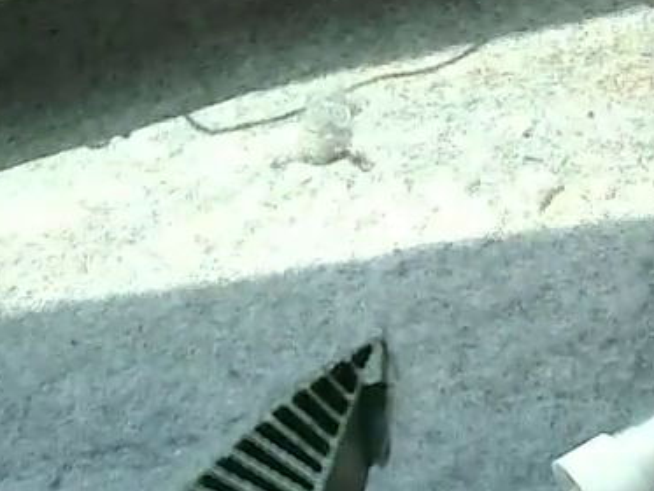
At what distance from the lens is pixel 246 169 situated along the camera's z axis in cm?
33.9

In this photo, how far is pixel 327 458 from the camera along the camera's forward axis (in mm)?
108

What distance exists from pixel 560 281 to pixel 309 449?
0.172 meters

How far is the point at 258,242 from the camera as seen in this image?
0.313 meters

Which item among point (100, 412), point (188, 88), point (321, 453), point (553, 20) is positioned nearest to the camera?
point (321, 453)

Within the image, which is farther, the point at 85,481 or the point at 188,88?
the point at 188,88

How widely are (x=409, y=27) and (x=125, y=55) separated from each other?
5.84 inches

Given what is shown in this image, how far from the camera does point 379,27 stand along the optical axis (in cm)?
36.6

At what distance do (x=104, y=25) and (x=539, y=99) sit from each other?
0.800ft

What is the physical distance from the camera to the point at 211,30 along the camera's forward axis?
40.3cm

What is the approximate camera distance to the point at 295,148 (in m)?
0.337

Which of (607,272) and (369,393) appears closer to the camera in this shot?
(369,393)

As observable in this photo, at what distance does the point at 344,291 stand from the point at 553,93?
117 millimetres

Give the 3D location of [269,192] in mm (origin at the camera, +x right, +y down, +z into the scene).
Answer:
(-23, -22, 327)

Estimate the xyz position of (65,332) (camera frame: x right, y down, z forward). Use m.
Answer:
(-0.099, 0.033, 0.317)

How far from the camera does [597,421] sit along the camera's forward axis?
23.0 cm

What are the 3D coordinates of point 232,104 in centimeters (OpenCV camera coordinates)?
(-4.3, -6.4, 36.5)

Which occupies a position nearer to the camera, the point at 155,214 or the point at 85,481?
the point at 85,481

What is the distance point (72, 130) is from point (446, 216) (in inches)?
7.70

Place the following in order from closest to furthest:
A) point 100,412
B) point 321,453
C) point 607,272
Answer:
point 321,453 → point 607,272 → point 100,412

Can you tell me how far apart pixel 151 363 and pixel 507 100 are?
0.560 ft

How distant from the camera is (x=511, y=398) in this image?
9.53 inches

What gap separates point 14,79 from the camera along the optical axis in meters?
0.428
